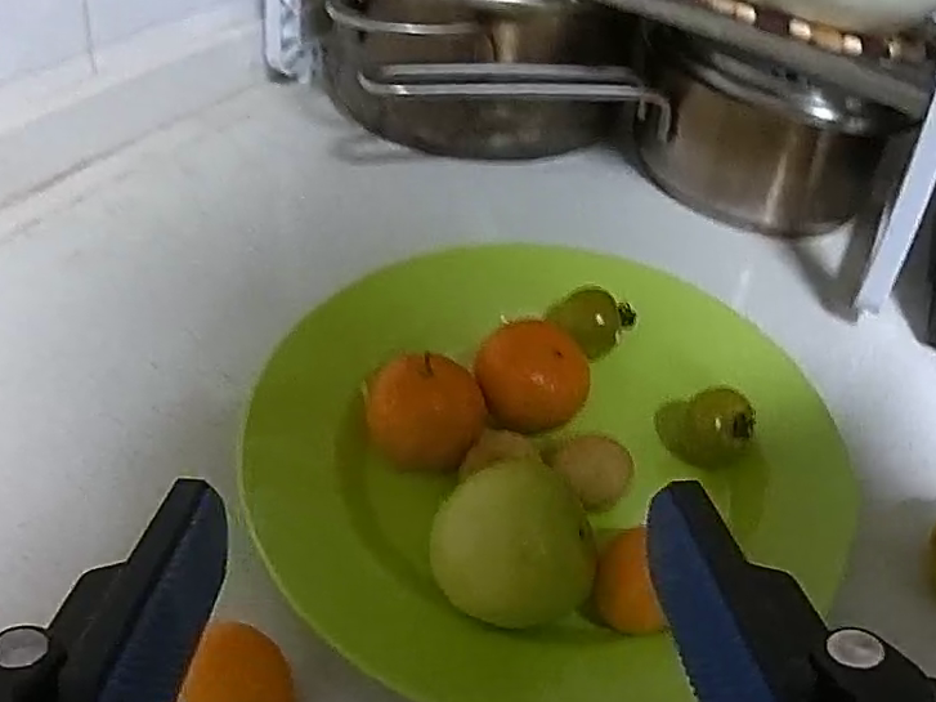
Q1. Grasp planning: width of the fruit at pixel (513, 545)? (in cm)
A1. 4.5 cm

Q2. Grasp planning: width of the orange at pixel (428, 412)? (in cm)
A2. 4.1 cm

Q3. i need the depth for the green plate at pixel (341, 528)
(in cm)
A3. 24.4 cm

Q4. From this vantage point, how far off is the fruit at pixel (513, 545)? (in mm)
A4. 207 mm

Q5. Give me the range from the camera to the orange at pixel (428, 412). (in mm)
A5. 259 mm

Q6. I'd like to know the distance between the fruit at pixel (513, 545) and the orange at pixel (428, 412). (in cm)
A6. 6.4 cm

